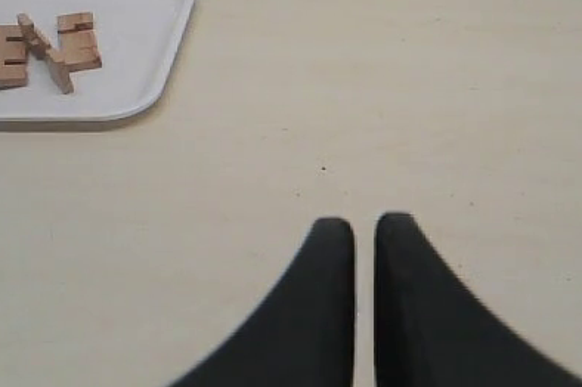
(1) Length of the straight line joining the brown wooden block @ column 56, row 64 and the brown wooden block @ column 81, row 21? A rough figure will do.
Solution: ~0.08 meters.
